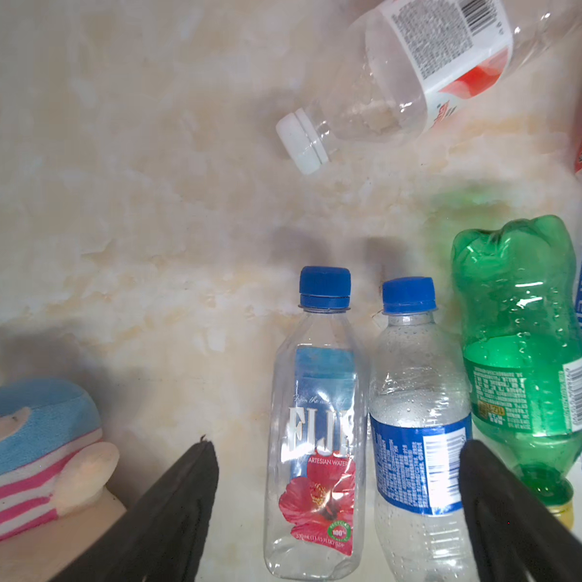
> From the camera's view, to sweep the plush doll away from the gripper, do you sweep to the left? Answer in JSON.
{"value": "yes"}
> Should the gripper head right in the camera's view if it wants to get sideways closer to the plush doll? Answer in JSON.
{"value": "no"}
